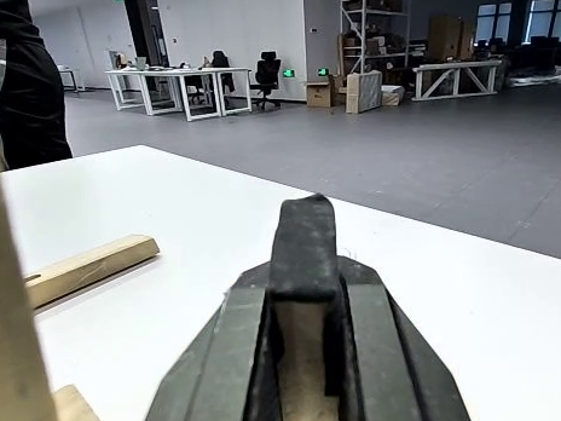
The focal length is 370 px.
Prompt: The surface at (491,316) and the surface at (126,258): which is further from the camera?
[1] the surface at (126,258)
[2] the surface at (491,316)
Response: 1

Prompt: In this image, which is closer: the surface at (258,186) or the surface at (165,241)?
[1] the surface at (258,186)
[2] the surface at (165,241)
Response: 2

Prompt: Is the surface at (497,295) further back in the scene than the surface at (544,352)?
[1] Yes
[2] No
Response: 1

Prompt: How far into the scene is the surface at (451,375), counting from the camera?
[1] 2.3 inches
[2] 0.5 inches
[3] 4.7 inches
[4] 1.1 inches
Response: 1

Prompt: How far is the surface at (126,258) to the surface at (491,316)?
[1] 13.0 inches
[2] 33.0 inches
[3] 52.7 inches
[4] 20.7 inches
Response: 1

